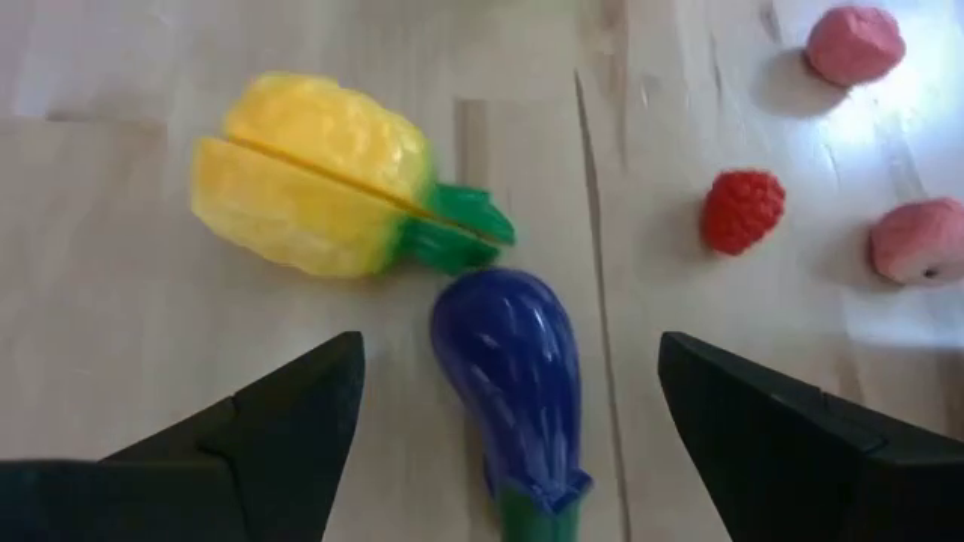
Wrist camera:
the small red raspberry at <744, 197> left-right relation to gripper ... Right.
Own-frame vertical TCP shift toward the small red raspberry at <744, 197> ... Up.
the small red raspberry at <744, 197> forward distance from tips along the gripper's axis ... 5 cm.
